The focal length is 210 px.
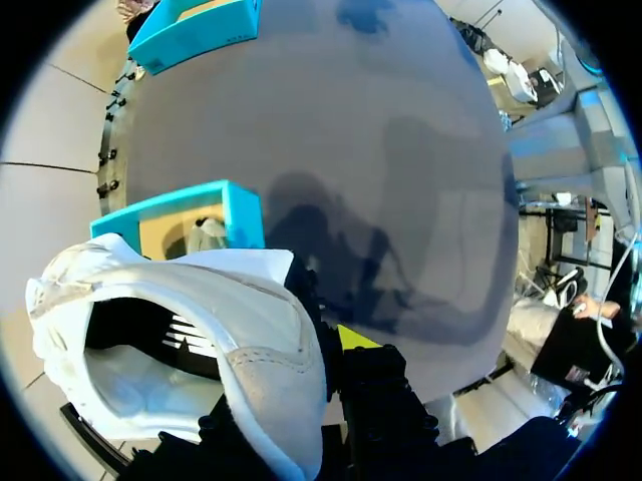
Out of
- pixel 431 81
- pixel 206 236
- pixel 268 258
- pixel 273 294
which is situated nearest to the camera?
pixel 273 294

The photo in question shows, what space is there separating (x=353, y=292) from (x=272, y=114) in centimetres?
36.3

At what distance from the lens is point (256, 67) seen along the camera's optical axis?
314 mm

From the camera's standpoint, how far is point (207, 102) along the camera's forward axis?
1.045 ft

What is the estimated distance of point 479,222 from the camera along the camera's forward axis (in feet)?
1.233

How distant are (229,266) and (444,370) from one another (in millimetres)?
596

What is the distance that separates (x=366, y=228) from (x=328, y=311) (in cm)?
16.5

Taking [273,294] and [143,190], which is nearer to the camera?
[273,294]

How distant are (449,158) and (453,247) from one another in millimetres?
186

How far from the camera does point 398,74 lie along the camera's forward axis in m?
0.328

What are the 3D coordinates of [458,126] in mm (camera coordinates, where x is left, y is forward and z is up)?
(-316, 348, 269)

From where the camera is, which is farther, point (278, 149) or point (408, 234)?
point (408, 234)

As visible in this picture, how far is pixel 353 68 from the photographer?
0.324m

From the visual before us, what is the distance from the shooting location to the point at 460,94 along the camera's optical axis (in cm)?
33.6

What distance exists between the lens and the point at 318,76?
1.065 feet

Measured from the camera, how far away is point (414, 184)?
36.0cm

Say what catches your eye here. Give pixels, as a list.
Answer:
- shoe (202, 331)

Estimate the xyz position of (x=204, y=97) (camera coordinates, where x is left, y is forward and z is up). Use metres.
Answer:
(0.242, 0.316, 0.311)
